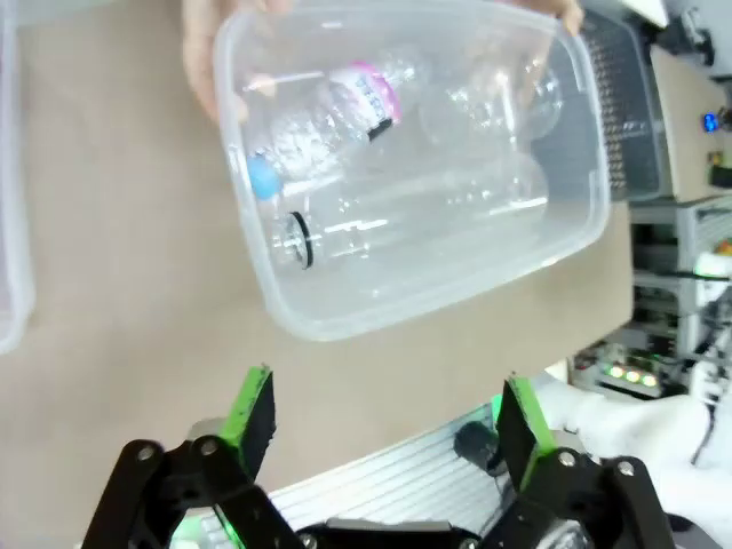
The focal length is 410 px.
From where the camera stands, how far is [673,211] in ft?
4.554

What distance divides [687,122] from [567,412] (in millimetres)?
1501

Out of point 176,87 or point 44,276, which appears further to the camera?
point 176,87

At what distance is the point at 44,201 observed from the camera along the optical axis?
0.328 m

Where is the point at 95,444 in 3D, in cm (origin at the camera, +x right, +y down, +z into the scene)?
(-29.9, 18.2, 36.6)

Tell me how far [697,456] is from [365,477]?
0.603 metres

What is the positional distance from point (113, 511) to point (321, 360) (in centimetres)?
40.5

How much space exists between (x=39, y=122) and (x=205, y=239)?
0.764 feet

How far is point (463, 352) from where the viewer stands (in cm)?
56.4

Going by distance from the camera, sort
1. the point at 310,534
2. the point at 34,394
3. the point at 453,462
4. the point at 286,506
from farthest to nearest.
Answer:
the point at 453,462
the point at 286,506
the point at 34,394
the point at 310,534

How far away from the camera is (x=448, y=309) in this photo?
0.545 metres

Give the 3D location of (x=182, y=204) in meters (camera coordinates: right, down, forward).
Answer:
(-0.188, -0.078, 0.393)

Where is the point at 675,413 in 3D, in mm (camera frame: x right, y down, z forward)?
(539, 232, 552)

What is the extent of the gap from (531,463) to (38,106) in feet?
1.644

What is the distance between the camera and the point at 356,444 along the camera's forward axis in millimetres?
505

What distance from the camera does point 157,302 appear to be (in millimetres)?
390

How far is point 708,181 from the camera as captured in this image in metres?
1.431

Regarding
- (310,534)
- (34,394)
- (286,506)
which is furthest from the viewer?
(286,506)

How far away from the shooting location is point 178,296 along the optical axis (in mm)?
400

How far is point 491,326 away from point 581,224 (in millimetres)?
258

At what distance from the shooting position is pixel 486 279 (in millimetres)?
302

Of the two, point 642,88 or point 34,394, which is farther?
point 642,88

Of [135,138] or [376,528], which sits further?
[135,138]
